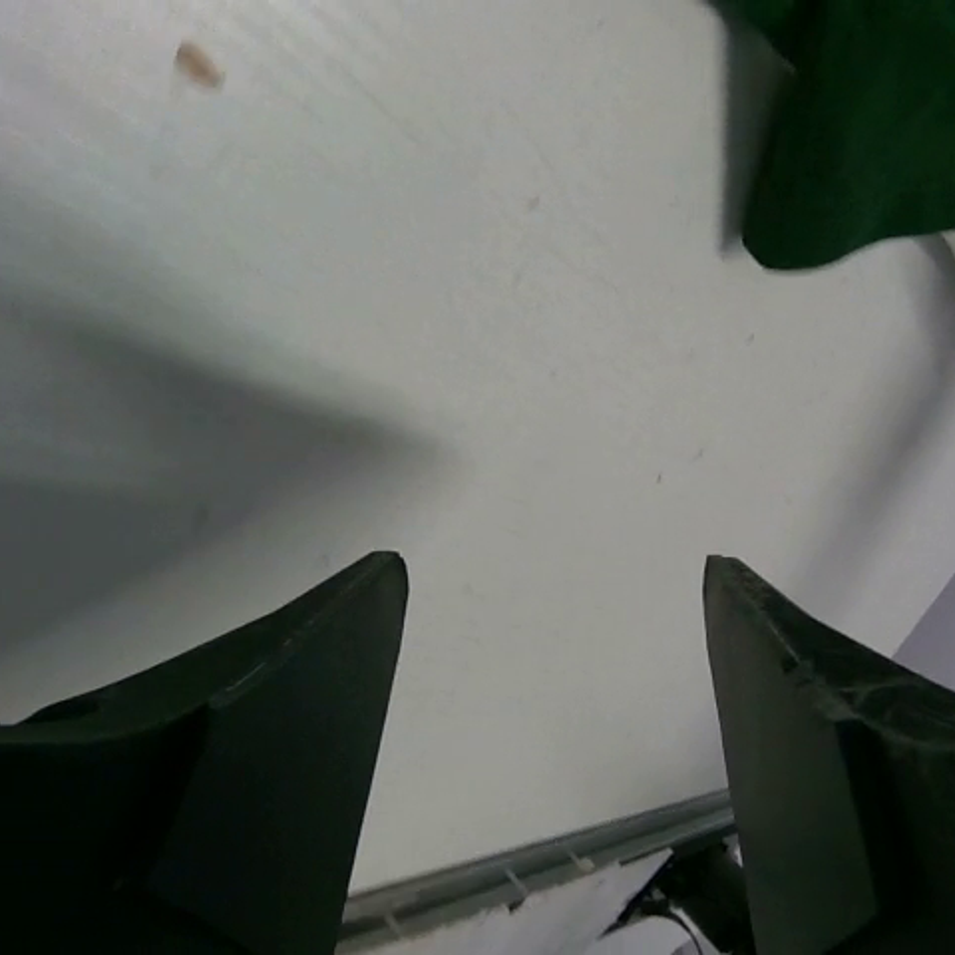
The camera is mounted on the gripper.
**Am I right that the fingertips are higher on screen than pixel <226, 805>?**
Yes.

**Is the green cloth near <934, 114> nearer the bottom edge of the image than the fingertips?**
No.

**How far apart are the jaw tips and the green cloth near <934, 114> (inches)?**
~6.2 in.

